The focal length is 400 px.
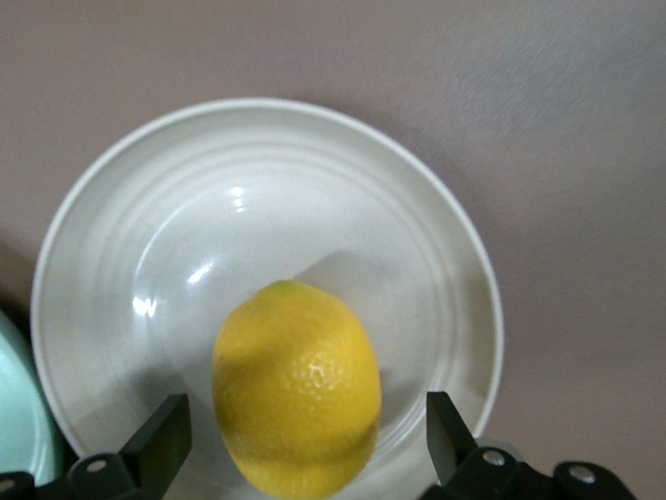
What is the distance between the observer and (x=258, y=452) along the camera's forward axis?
0.429ft

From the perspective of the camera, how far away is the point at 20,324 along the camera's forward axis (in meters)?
0.201

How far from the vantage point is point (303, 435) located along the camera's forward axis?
12.7 centimetres

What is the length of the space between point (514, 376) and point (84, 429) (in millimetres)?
194

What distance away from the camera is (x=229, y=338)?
14.1cm

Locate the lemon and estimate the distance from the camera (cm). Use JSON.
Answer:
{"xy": [297, 386], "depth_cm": 12.7}

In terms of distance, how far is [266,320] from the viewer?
136 mm

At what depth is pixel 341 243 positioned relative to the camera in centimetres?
17.6

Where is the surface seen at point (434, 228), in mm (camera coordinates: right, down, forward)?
(41, -9, 165)

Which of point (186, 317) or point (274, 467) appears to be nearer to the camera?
point (274, 467)

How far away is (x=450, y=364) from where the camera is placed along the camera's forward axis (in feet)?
0.573

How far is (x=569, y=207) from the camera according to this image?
0.577 feet

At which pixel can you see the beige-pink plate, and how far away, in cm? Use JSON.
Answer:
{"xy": [261, 208], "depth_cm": 17.5}

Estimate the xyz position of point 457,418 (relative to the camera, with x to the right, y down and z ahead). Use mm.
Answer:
(39, 53, 127)

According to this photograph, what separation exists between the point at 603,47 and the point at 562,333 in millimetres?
124

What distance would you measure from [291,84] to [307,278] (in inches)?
3.36

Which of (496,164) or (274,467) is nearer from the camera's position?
(274,467)

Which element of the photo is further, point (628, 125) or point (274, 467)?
point (628, 125)

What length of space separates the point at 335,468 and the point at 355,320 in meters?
0.050
